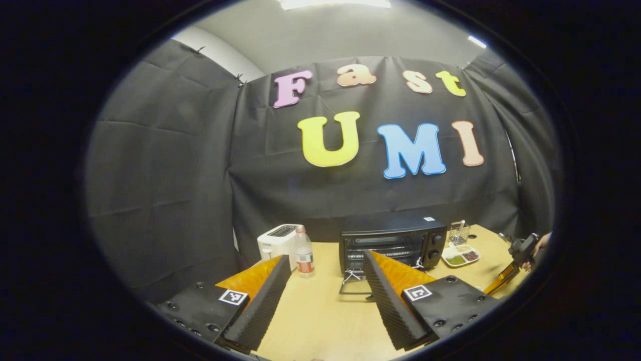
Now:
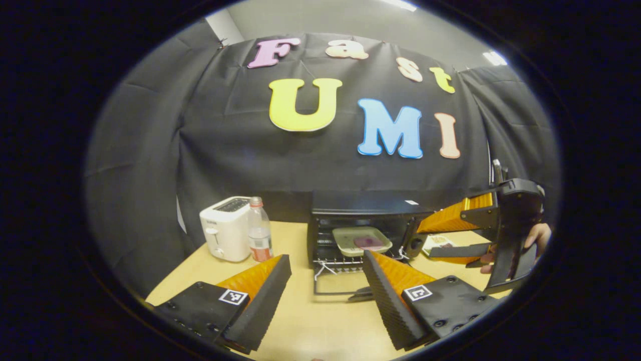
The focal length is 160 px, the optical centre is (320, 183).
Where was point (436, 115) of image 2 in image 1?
[454, 124]
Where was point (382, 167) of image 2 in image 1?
[408, 187]
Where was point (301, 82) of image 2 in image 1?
[324, 119]
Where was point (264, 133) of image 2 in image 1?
[301, 169]
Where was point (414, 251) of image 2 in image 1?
[432, 261]
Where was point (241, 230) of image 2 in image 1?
[289, 249]
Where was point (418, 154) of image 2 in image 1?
[442, 169]
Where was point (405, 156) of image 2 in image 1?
[429, 173]
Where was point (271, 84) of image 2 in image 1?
[299, 124]
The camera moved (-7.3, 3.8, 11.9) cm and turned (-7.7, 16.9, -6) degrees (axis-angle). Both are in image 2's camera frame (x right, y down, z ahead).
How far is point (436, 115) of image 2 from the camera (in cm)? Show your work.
Same point in image 1: (454, 124)
Lens distortion: too large to triangulate
Depth by eye ≈ 69.1 cm
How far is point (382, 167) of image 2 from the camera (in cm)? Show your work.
Same point in image 1: (408, 187)
Lens distortion: too large to triangulate
Depth by eye ≈ 71.8 cm
